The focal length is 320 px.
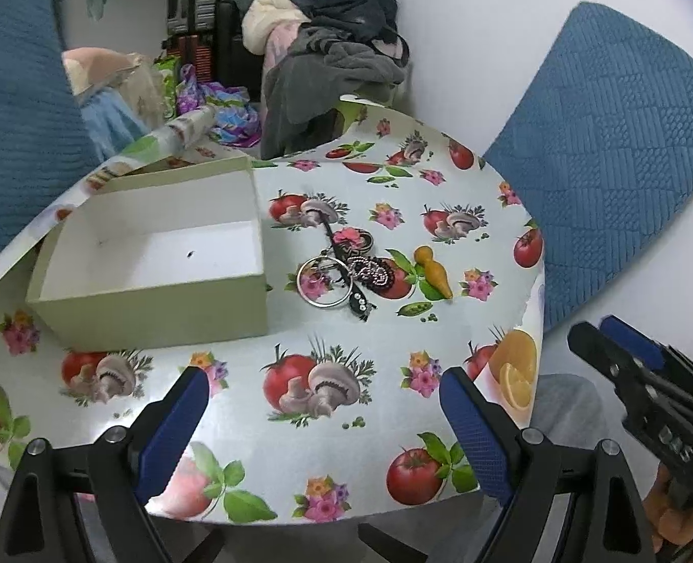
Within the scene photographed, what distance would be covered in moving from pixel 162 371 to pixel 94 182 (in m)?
0.23

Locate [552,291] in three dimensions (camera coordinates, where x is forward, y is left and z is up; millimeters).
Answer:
(422, -329, -14)

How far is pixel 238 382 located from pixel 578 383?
0.38 meters

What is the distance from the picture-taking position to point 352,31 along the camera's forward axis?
2.414 ft

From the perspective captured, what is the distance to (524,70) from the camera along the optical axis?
1.566ft

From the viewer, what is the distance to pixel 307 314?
0.35 metres

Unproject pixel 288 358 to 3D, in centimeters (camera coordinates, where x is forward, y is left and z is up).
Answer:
(31.9, 6.0, -8.0)

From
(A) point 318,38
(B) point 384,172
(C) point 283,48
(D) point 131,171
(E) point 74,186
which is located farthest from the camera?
(C) point 283,48

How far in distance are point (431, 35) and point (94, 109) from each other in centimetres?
95.7

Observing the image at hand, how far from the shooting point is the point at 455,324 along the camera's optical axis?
39.4cm

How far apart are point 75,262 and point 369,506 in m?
0.43

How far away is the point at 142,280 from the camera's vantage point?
0.33 meters

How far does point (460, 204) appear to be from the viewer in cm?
52.5

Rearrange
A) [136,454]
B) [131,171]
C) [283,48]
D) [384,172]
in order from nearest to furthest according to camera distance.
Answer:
[136,454], [131,171], [384,172], [283,48]

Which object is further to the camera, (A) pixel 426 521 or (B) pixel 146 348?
(A) pixel 426 521

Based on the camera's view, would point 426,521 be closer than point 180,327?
No

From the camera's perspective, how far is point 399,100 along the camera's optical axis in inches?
40.02

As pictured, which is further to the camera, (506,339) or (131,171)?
(131,171)

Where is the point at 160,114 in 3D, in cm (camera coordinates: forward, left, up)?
(71.3, 53.9, 50.0)

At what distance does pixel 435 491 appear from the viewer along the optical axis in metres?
0.28

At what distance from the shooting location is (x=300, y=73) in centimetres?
73.5

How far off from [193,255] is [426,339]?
0.31 meters

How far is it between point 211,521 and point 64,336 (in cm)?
23.8
